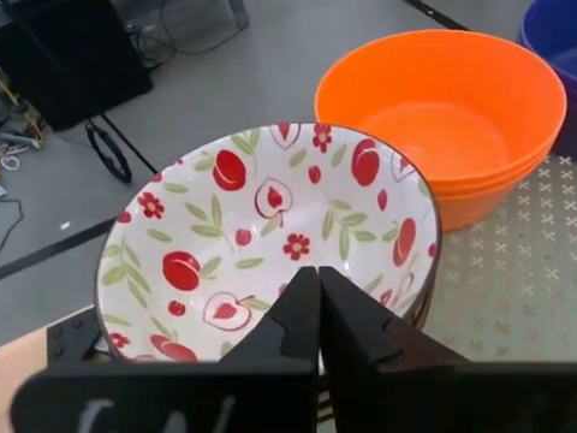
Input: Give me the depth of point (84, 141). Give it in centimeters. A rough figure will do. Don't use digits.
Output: two hundred one centimetres
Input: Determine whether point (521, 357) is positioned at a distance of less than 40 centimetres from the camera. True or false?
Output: true
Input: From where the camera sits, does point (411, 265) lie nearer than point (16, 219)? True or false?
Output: true
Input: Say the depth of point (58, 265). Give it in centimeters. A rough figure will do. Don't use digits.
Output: one hundred fifty-four centimetres
